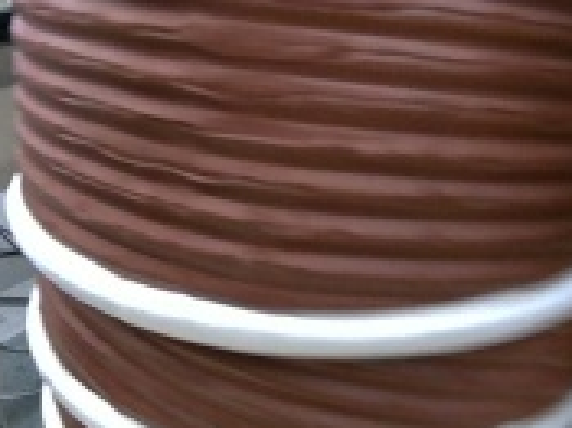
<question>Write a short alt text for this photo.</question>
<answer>Close-up of a stack of brown ribbed cups with white rims.</answer>
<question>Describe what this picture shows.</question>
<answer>A blurry close view of what look like brown ripple-walled cups nested in a stack, with their smooth white rims showing and a bit of grey background at the left edge.</answer>
<question>Estimate depth: point <531, 387>. In centimetres, please.</question>
<answer>7.6</answer>
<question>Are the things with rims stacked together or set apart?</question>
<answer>Stacked together</answer>
<question>Estimate the distance from the camera to the white rims at <331, 325>. In centimetres, please.</question>
<answer>7.1</answer>
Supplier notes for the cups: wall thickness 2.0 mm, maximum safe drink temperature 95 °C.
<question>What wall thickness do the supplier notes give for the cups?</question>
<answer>The notes give a wall thickness of 2.0 mm.</answer>
